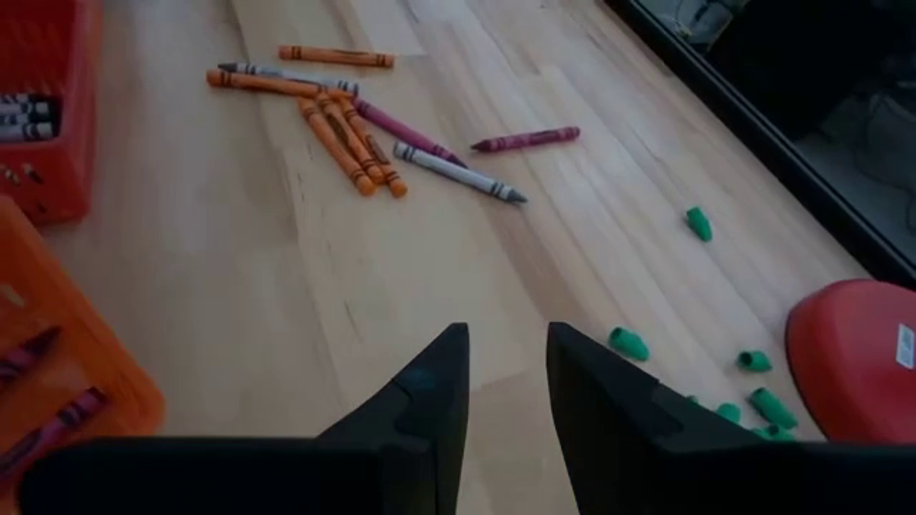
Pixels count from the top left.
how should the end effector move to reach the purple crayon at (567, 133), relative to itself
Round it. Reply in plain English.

7 cm right, 2 cm up and 27 cm forward.

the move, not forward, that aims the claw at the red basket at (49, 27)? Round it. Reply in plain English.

Roughly 22 cm left and 8 cm up.

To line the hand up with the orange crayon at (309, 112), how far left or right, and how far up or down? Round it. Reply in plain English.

About 11 cm left and 4 cm up.

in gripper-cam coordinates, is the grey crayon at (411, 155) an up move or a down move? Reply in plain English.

Shift up.

